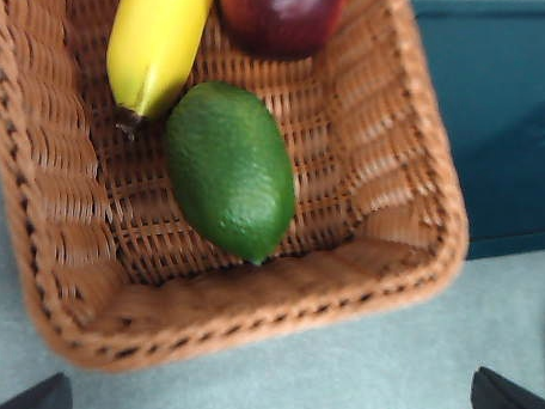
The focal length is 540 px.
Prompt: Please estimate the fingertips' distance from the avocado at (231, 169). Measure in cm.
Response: 13.7 cm.

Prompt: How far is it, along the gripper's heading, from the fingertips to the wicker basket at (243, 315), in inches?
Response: 3.9 in.

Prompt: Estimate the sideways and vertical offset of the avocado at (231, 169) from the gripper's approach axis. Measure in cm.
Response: Left: 2.0 cm, then up: 2.2 cm.

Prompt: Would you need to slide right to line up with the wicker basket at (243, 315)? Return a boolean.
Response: False

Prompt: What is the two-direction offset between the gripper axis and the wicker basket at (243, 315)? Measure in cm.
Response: Left: 1.4 cm, then down: 3.3 cm.

